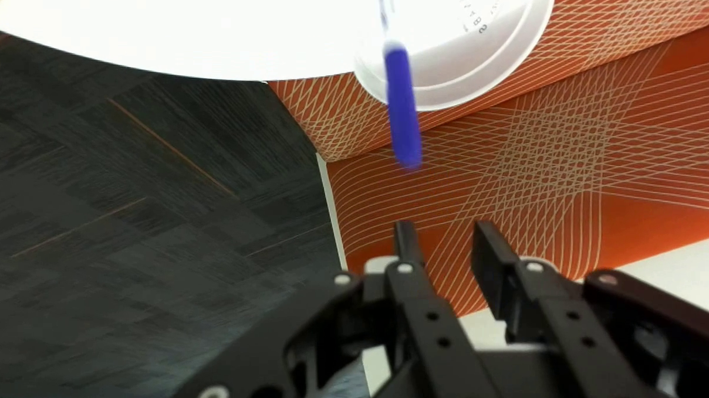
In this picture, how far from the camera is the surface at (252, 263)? 2.01 metres
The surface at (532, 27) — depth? 0.20 metres
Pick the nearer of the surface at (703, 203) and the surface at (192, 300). the surface at (703, 203)
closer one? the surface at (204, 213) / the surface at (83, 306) the surface at (204, 213)
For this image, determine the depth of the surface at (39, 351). 2.30 metres
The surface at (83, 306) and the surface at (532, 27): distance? 2.32 metres
